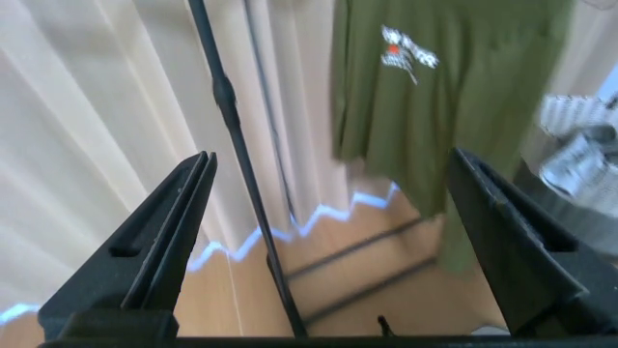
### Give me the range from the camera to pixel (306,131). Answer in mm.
986 mm

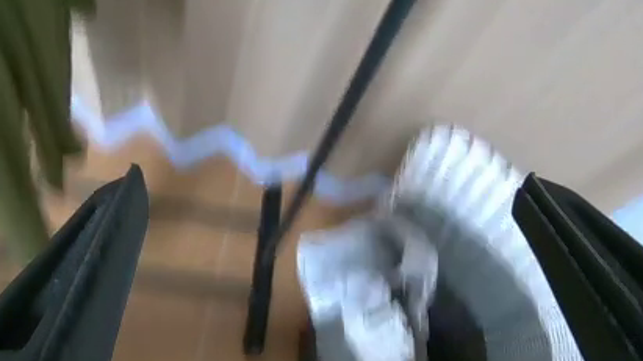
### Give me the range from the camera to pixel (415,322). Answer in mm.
592 mm

